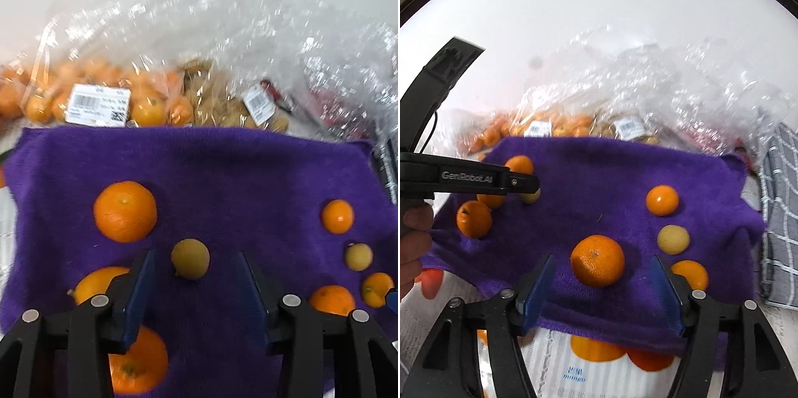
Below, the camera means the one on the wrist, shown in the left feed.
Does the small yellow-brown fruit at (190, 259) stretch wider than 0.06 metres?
No.

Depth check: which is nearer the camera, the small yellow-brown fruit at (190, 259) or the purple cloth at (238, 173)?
The small yellow-brown fruit.

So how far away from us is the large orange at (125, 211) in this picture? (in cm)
About 13.9 centimetres.

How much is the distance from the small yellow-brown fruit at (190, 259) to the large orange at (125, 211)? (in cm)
About 4.9 centimetres.

